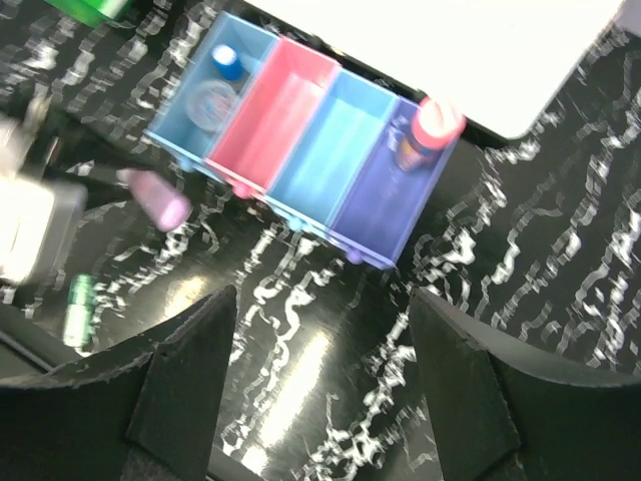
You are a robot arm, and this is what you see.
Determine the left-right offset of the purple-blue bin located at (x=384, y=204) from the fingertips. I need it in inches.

Around 2.9 in right.

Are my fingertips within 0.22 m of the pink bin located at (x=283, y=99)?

No

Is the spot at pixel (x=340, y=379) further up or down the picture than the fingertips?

The spot at pixel (x=340, y=379) is further down in the picture.

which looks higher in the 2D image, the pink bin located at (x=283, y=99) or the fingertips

The pink bin located at (x=283, y=99) is higher in the 2D image.

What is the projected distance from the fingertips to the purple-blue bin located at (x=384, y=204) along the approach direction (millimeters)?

Roughly 261 mm ahead of the tips.

